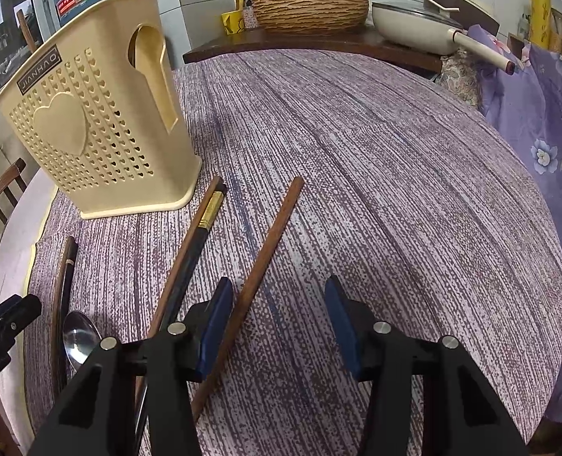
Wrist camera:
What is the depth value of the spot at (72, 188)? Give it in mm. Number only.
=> 147
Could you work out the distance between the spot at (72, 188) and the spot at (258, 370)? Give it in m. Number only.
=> 0.202
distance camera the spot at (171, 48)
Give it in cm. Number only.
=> 61.8
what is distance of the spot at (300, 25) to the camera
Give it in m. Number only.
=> 0.492
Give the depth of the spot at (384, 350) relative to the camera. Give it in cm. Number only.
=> 6.4
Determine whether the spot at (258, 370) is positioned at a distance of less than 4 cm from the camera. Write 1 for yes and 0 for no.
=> 0
